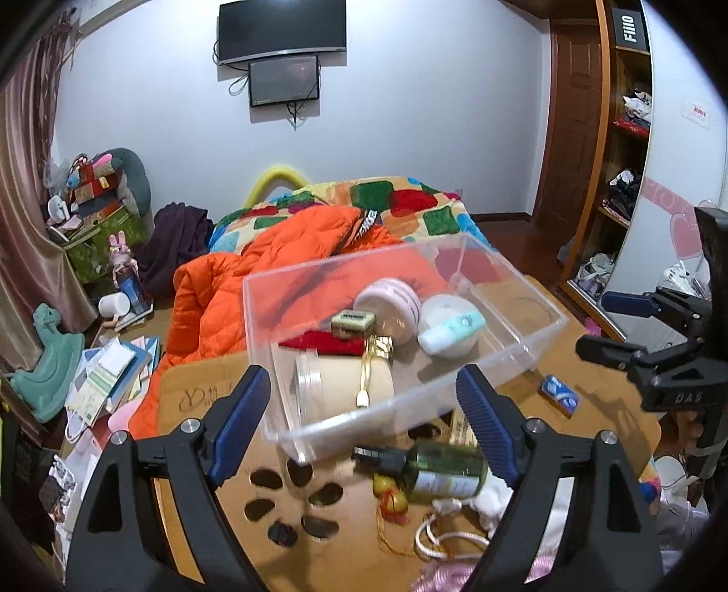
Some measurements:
Q: The point at (303, 143) to the point at (372, 493), how far?
1. 8.8 ft 2. 13.6 ft 3. 5.7 ft 4. 20.8 ft
A: 3
Q: What depth does the camera see the point at (484, 206) at?
1. 2.0 ft 2. 3.8 ft 3. 13.4 ft 4. 7.1 ft
A: 4
Q: What's the depth of the point at (391, 76) in this frame?
1. 2.9 ft 2. 4.4 ft
A: 2
Q: What is the distance between the camera and the point at (372, 309)?
1. 0.8 ft 2. 1.3 ft
A: 1
Q: What's the camera's distance to the point at (372, 493)?
1. 0.9 ft 2. 0.3 ft 3. 0.6 ft
A: 3
Q: How far is the point at (372, 309) from the point at (178, 174)?
1. 2.7 ft 2. 1.3 ft 3. 5.7 ft 4. 12.1 ft
A: 3
Q: How far back is the point at (303, 143) relative to the point at (314, 71), as seen by the camera?
1. 0.7 ft 2. 1.1 ft
A: 2
Q: What distance separates the point at (178, 174) from the camera?
1. 4.4 ft 2. 8.5 ft
A: 1
